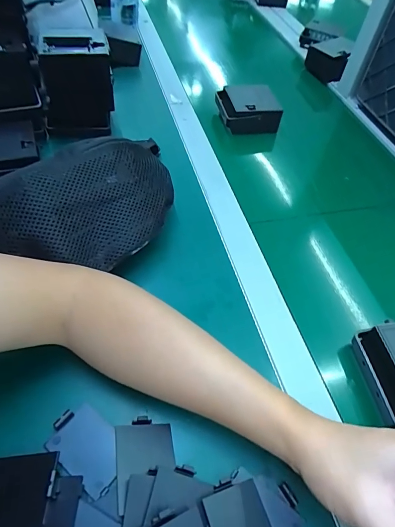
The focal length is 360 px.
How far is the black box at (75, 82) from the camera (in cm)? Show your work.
Endpoints: (70, 28), (80, 136)
Actual size ≈ 15.3 cm
Size in pixels = √((80 − 70)² + (136 − 28)²) = 108 px
Distance = focal length × actual size ÷ size in pixels = 360 × 15.3 ÷ 108 = 51.0 cm
